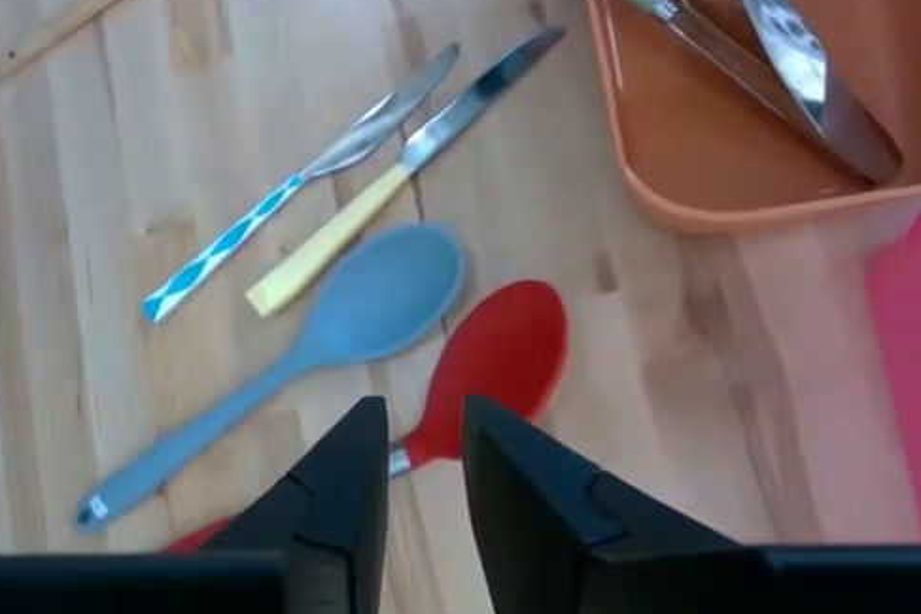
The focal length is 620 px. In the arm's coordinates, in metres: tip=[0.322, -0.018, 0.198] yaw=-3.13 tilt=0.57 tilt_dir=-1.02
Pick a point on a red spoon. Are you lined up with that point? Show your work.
Red spoon: at (490, 361)
Where the gripper would land: (532, 411)
Error right in the image ~ -0.016 m
Error up in the image ~ 0.023 m
Image right, in the arm's axes = (cos(yaw), sin(yaw)) = (cos(-3.13), sin(-3.13)) = (-1.000, -0.012)
Image up, in the arm's axes = (-sin(yaw), cos(yaw)) = (0.012, -1.000)
Move = error right * image right + error up * image up = -0.016 * (-1.000, -0.012) + 0.023 * (0.012, -1.000) = (0.016, -0.023) m
New position = tip + move = (0.322, -0.018) + (0.016, -0.023) = (0.338, -0.041) m
Length of the move = sqrt(0.016**2 + (-0.023)**2) = 0.028 m
Lined up (within 0.02 m)? 0.028 >= 0.02, so no
